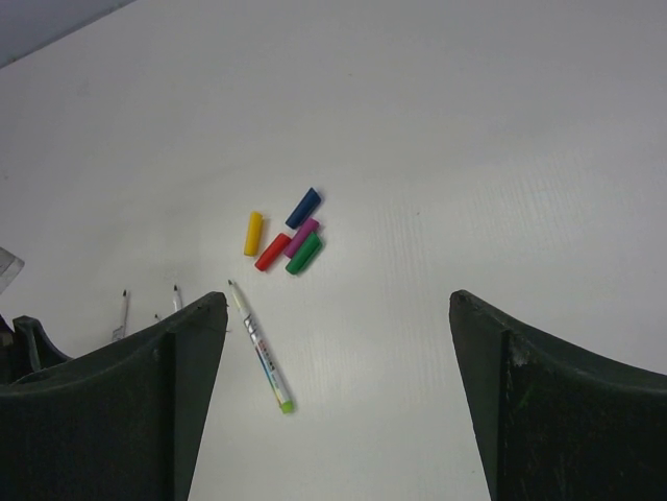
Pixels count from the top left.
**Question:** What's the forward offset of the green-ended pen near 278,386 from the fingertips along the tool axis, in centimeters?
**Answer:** 5.0 centimeters more.

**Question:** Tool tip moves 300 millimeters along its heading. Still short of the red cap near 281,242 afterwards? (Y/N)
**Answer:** N.

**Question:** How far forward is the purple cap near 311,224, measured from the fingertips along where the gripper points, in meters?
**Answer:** Around 0.171 meters to go.

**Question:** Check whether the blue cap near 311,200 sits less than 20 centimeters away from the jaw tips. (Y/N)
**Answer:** N.

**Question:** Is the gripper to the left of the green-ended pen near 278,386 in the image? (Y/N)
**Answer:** N.

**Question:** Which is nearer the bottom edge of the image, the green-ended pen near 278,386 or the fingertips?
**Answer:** The green-ended pen near 278,386 is nearer the bottom of the image than the fingertips.

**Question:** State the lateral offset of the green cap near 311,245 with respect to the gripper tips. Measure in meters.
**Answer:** Just about 0.025 meters left.

